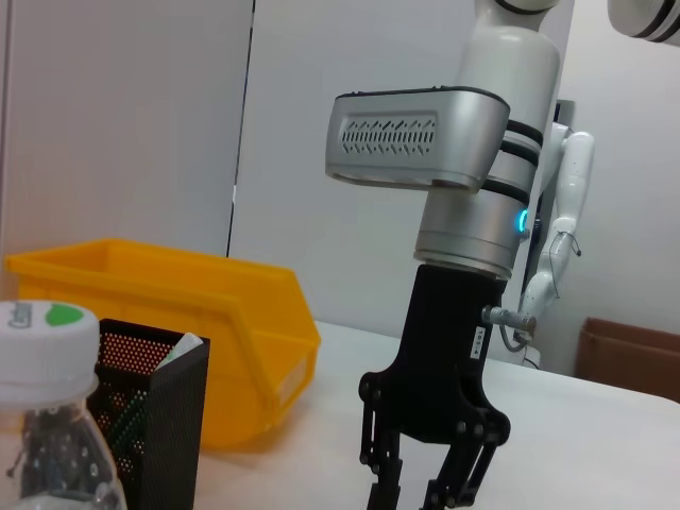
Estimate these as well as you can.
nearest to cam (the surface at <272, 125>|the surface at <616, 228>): the surface at <272, 125>
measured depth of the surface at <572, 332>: 271 centimetres
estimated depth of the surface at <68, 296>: 47 centimetres
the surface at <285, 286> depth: 57 centimetres
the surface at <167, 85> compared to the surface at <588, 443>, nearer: the surface at <588, 443>
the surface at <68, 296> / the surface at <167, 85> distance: 31 centimetres
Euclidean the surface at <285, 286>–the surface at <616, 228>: 236 centimetres
